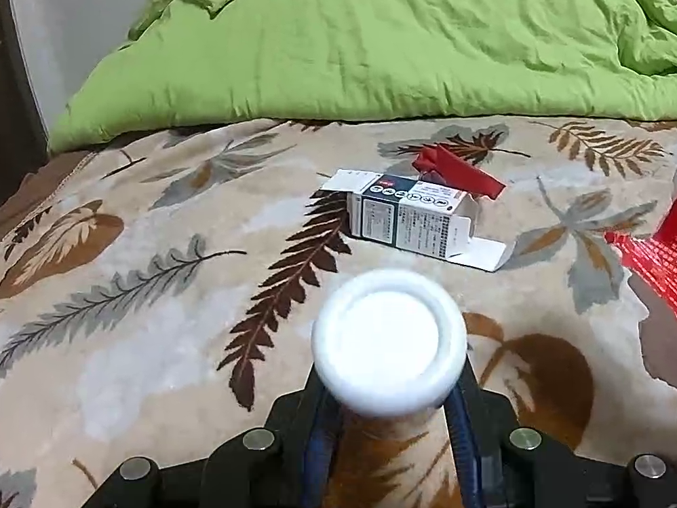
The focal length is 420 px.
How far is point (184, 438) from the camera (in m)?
0.170
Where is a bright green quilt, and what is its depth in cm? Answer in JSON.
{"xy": [395, 24], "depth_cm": 52.0}
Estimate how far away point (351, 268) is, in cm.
28.0
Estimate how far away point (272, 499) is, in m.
0.065
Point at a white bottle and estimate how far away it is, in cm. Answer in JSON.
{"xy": [389, 343], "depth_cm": 7.7}
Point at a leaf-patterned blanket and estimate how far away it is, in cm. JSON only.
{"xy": [138, 316], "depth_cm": 24.5}
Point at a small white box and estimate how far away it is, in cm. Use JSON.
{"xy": [416, 221], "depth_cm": 28.2}
